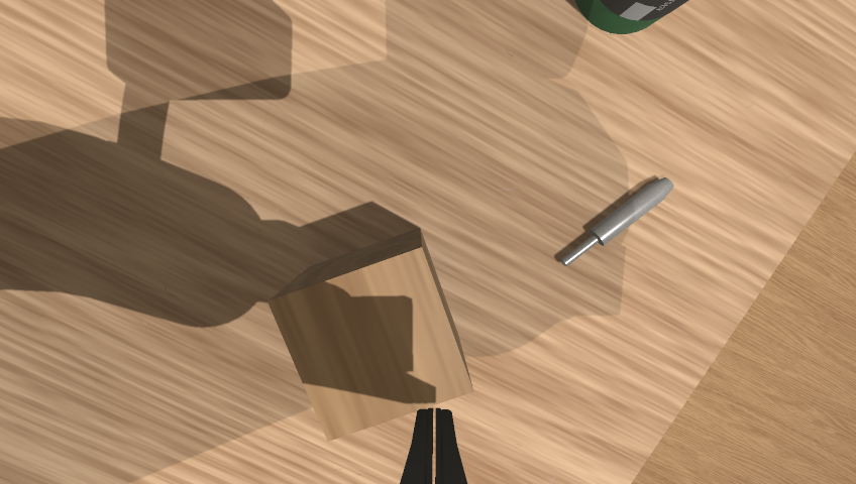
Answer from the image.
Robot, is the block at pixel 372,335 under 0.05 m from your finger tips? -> Yes
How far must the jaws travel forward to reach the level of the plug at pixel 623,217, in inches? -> 2.3 in
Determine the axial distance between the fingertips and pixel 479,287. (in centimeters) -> 6.2 cm
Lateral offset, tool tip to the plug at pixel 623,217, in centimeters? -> Right: 7.9 cm
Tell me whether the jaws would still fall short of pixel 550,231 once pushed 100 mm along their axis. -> No
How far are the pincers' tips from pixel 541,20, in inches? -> 6.2 in
